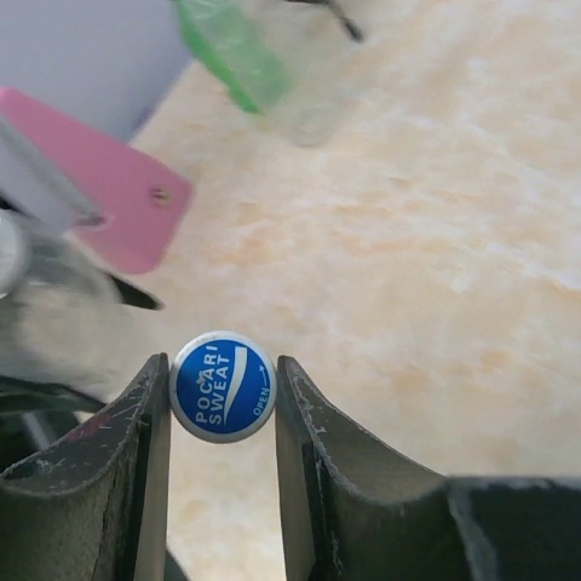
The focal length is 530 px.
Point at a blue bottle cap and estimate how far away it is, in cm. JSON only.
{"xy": [222, 369], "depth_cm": 13.1}
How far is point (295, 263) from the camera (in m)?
0.409
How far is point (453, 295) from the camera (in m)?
0.312
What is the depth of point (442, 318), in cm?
30.9
